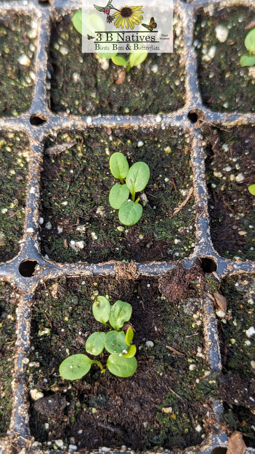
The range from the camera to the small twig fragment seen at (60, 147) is 11 cm.
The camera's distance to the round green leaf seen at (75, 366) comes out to 8 cm.
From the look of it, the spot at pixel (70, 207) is 11 cm from the camera.
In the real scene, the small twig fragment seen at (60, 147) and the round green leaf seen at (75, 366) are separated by 7 cm, point to point.
